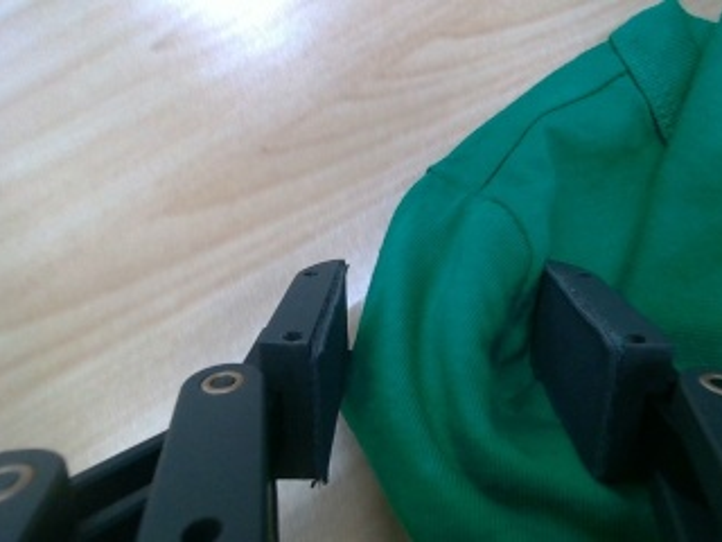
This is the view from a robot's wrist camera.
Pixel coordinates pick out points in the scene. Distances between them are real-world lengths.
Can you measure the spot at pixel (425, 403) to the spot at pixel (172, 102)? Reply in plain English.

4.7 inches or so.

From where the camera is, is the spot at pixel (425, 403) the more distant one compared to the spot at pixel (614, 405)?

yes

Check if the spot at pixel (452, 233) is closer to camera than the spot at pixel (111, 493).

no

Is the camera more than 7 inches away from the spot at pixel (294, 446)?

no

depth of the spot at pixel (668, 204)
Reply in plain English.

Somewhere near 3.8 inches.

The spot at pixel (172, 102) is how far from the camera? Reply in plain English.

Roughly 6.0 inches from the viewpoint.

Estimate the true distance between the spot at pixel (614, 405) and the spot at pixel (111, 493). Reply in plain English.

~2.8 inches

